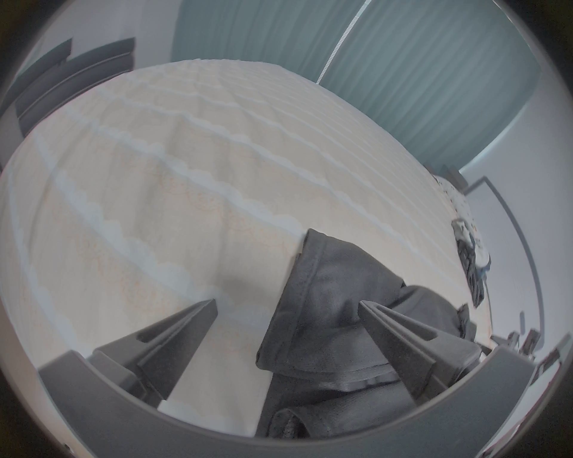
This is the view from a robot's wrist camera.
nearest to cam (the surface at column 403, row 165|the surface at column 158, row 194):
the surface at column 158, row 194
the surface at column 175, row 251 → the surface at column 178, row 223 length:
0.8 in
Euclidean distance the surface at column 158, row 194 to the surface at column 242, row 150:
3.7 in
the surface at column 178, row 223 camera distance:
3.7 in
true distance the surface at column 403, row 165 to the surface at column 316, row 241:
24.3 in
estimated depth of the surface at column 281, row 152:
7.0 in
